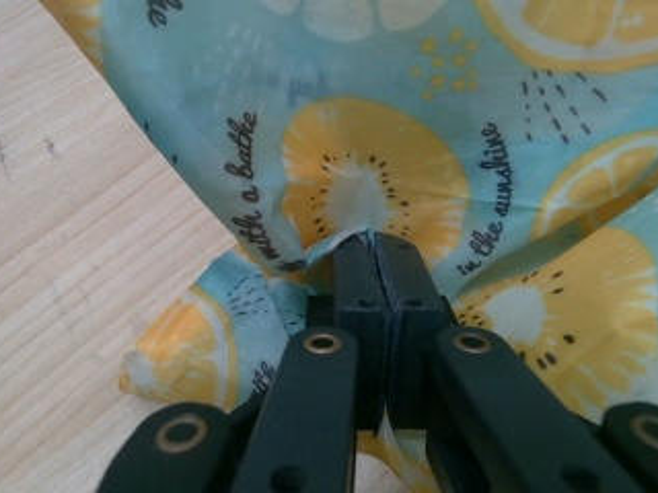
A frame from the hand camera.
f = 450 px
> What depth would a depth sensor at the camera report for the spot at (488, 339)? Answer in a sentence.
In camera coordinates, the spot at (488, 339) has a depth of 0.072 m.
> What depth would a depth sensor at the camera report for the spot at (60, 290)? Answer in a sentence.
In camera coordinates, the spot at (60, 290) has a depth of 0.154 m.
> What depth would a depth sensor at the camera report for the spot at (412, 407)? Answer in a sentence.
In camera coordinates, the spot at (412, 407) has a depth of 0.080 m.
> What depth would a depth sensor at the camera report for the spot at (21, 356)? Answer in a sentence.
In camera coordinates, the spot at (21, 356) has a depth of 0.145 m.
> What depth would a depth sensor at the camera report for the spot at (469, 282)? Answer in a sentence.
In camera coordinates, the spot at (469, 282) has a depth of 0.110 m.
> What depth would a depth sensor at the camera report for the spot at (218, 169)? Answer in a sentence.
In camera coordinates, the spot at (218, 169) has a depth of 0.106 m.
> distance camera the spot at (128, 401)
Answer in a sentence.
From the viewpoint of this photo, the spot at (128, 401) is 0.131 m away.
